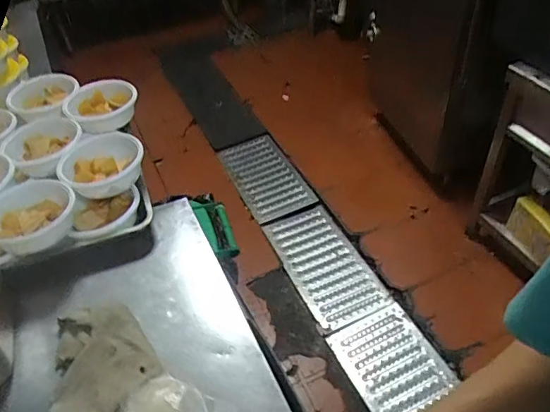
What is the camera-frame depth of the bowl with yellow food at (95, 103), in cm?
122.7
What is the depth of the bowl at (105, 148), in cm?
100.5
